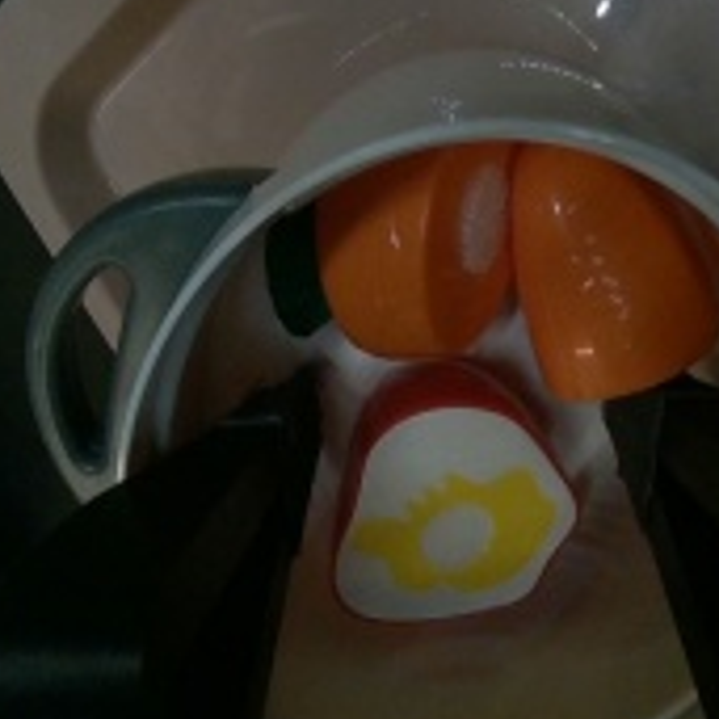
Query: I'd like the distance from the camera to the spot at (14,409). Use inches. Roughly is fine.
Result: approximately 7 inches
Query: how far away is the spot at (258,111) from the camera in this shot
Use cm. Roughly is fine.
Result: approximately 15 centimeters
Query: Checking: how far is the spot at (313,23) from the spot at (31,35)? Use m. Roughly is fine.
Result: approximately 0.06 meters
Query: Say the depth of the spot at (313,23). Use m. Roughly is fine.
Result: approximately 0.14 meters
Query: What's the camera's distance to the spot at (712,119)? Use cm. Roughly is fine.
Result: approximately 14 centimeters
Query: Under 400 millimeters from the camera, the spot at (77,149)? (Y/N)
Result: Y
